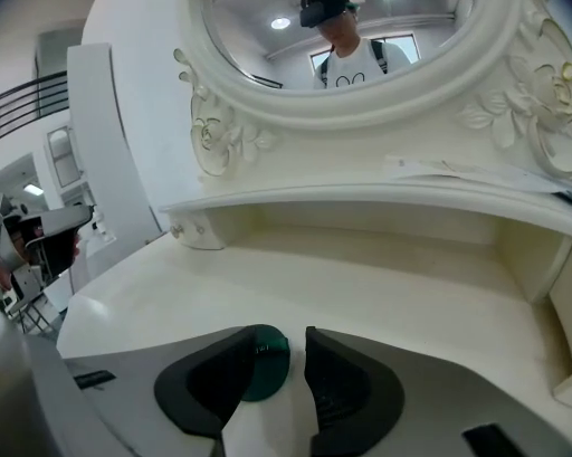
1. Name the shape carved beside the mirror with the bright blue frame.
A flower, but the frame is white
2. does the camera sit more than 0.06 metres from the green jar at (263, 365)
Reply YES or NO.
YES.
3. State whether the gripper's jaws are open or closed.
Open, with a gap between them
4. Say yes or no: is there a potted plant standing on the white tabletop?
No, there is no potted plant on the white tabletop.
